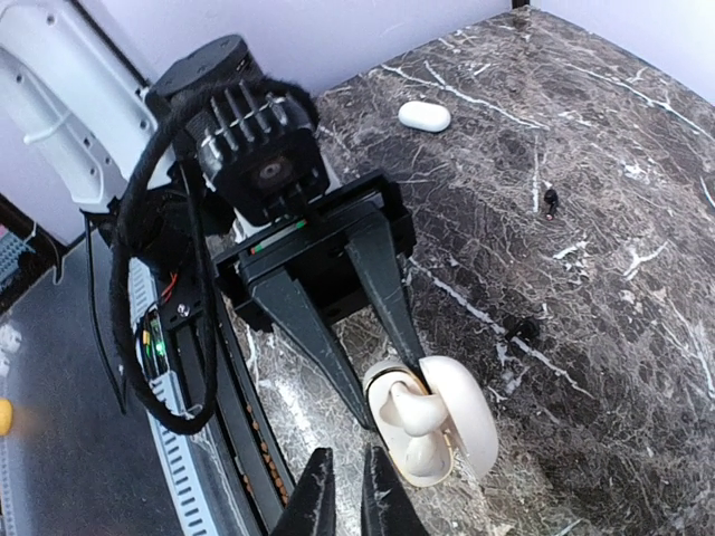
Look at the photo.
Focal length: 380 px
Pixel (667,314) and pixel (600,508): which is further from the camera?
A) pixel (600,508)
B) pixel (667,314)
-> B
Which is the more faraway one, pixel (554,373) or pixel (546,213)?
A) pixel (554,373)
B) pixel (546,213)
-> B
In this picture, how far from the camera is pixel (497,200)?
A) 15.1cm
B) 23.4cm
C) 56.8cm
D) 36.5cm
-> D
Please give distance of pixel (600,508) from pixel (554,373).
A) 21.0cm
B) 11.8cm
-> B
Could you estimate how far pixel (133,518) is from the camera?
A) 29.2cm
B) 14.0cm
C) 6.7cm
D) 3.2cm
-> A
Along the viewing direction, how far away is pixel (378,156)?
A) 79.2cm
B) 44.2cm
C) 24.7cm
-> B
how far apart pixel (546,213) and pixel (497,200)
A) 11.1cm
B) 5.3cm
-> B
